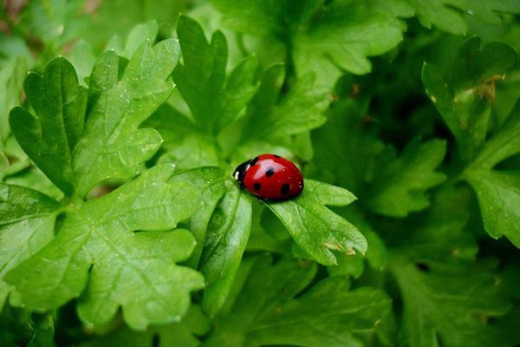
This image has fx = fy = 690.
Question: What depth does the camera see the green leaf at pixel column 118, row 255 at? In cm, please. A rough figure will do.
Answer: approximately 7 cm

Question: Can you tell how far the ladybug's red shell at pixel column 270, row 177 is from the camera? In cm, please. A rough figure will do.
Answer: approximately 7 cm

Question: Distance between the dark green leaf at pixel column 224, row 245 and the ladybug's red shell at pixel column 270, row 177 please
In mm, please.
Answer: approximately 9 mm

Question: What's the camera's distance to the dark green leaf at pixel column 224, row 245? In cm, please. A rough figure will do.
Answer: approximately 7 cm

